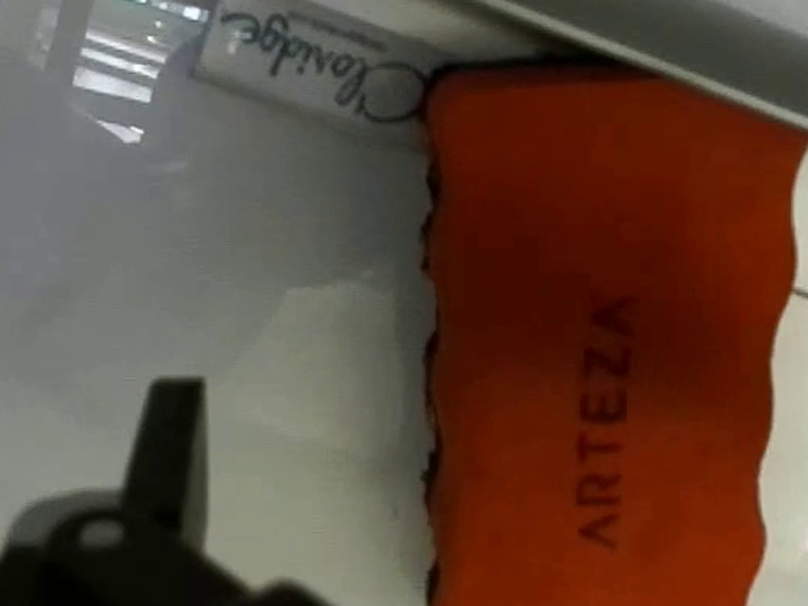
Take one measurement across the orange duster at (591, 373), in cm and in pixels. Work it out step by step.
Actual size ≈ 5.3 cm
Opposite edges: (428, 375), (771, 372)
Size in pixels = √((771 - 428)² + (375 - 372)²) = 343 px
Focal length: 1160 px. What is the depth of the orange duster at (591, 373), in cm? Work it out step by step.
Depth = focal length · actual size / size in pixels = 1160 · 5.3 / 343 = 17.9 cm
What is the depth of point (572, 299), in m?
0.177
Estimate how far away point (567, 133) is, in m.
0.169
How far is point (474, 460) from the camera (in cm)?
18.9
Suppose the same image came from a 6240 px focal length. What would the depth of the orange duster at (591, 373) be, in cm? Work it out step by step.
Depth = focal length · actual size / size in pixels = 6240 · 5.3 / 343 = 96.4 cm
